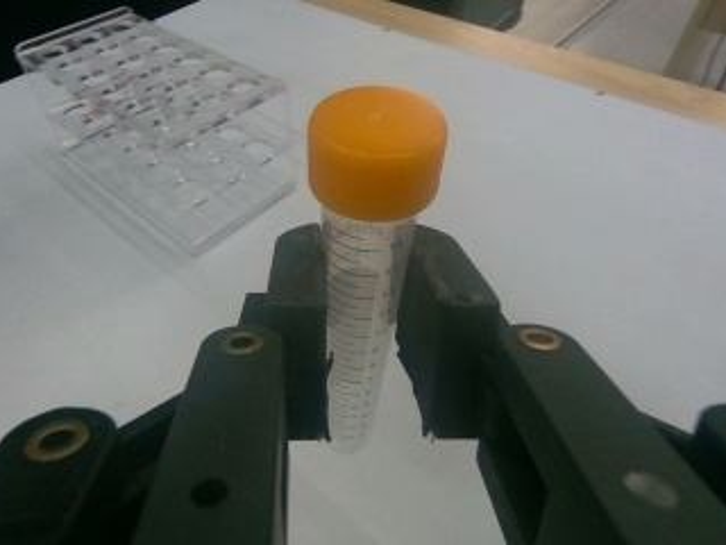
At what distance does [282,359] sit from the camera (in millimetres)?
70

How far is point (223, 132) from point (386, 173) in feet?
0.833

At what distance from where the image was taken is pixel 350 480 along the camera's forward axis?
19.4cm

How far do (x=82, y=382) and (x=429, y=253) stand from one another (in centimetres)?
19.5

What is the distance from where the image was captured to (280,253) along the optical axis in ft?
0.302

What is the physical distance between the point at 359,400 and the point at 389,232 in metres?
0.056

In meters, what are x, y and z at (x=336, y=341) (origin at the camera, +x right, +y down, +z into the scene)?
(-0.005, 0.014, 0.100)

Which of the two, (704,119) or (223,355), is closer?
(223,355)

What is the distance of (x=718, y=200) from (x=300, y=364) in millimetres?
324

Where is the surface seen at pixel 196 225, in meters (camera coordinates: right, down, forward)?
(-0.098, -0.027, 0.281)

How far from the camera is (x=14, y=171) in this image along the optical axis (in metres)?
0.315

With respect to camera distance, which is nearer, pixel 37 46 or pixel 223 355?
pixel 223 355

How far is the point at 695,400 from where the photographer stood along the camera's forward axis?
0.724 feet

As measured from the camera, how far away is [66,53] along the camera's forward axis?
28.1cm

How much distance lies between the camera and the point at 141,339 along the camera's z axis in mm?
234

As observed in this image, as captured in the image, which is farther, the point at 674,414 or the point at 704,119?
the point at 704,119

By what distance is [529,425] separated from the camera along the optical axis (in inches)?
2.53

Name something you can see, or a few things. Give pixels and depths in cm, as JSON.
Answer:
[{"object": "orange screw cap", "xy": [377, 155], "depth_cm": 6.5}]
